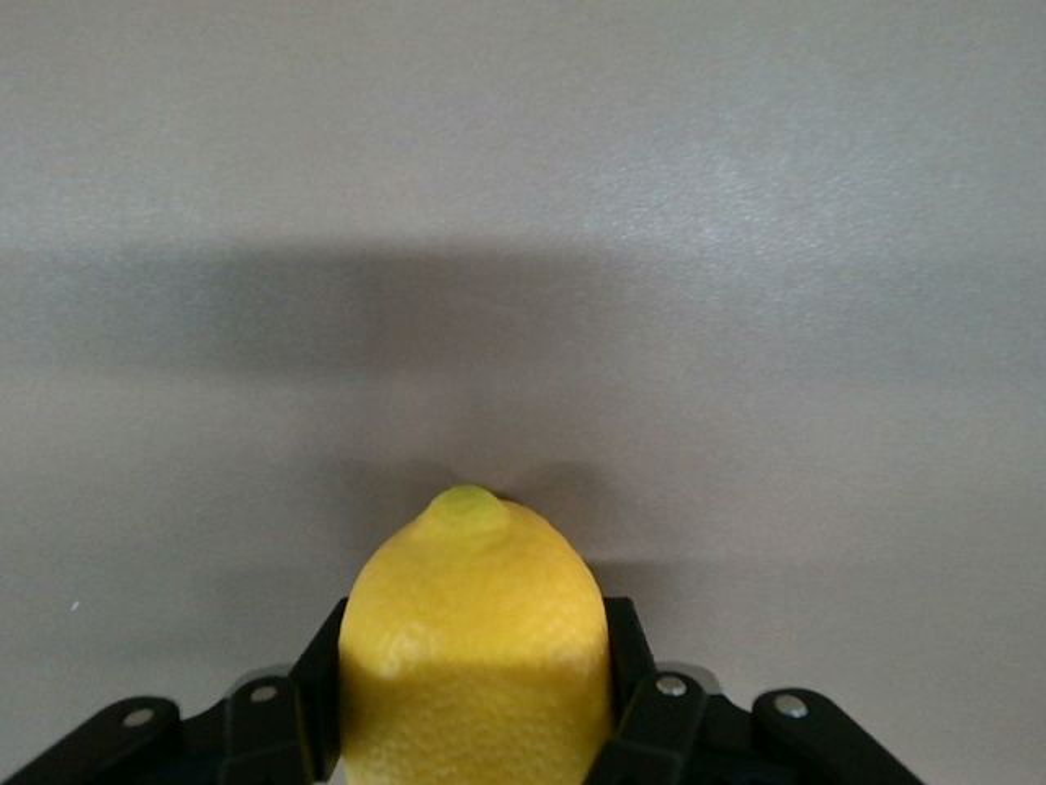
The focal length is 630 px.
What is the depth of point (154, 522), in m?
0.168
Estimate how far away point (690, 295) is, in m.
0.151
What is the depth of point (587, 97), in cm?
14.3
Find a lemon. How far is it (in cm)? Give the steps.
Position in the image: (474, 654)
Opposite edges: (340, 635), (607, 635)
Size in the image = 607 − 340 = 267 px
Physical size ≈ 5.4 cm
Distance from the camera = focal length × physical size / size in the image = 630 × 5.4 / 267 = 12.7 cm
